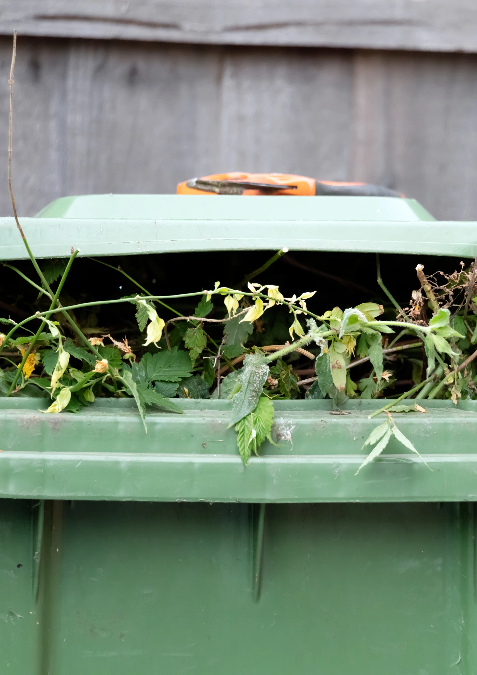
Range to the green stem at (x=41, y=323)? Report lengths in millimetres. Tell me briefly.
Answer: 663 millimeters or so.
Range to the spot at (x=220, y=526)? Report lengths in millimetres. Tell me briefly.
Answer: 671 millimeters or so.
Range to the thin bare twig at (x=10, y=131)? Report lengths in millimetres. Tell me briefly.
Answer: 624 millimeters or so.
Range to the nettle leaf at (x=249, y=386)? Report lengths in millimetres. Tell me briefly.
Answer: 657 millimeters or so.
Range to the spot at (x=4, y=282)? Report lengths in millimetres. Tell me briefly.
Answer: 871 millimeters or so.
